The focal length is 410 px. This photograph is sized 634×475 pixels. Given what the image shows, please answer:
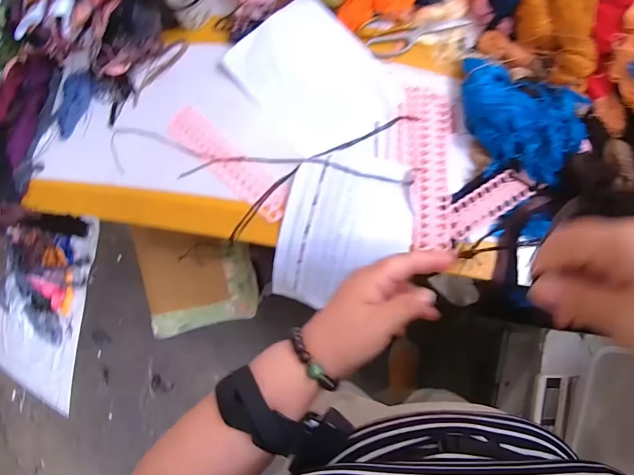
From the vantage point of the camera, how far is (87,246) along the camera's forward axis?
1.448 meters

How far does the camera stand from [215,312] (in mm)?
877

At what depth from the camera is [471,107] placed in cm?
65.3

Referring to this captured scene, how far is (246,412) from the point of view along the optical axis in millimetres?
291

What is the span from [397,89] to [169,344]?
1.094m

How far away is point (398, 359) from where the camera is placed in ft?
3.972

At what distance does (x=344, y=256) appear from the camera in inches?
26.46

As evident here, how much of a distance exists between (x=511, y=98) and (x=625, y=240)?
1.782 ft

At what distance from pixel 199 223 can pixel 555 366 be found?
28.23 inches

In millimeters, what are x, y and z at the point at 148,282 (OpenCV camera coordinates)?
(-413, 96, 924)

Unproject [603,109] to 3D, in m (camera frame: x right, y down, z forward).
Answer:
(0.528, -0.266, 0.610)

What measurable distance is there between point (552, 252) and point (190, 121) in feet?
2.195

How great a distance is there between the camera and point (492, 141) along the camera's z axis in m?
0.626

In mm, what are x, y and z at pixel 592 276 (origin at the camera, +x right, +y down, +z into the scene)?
(150, 19, 186)

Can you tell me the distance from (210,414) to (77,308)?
4.790 feet

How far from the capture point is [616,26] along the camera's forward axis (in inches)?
22.10

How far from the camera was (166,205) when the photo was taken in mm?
719
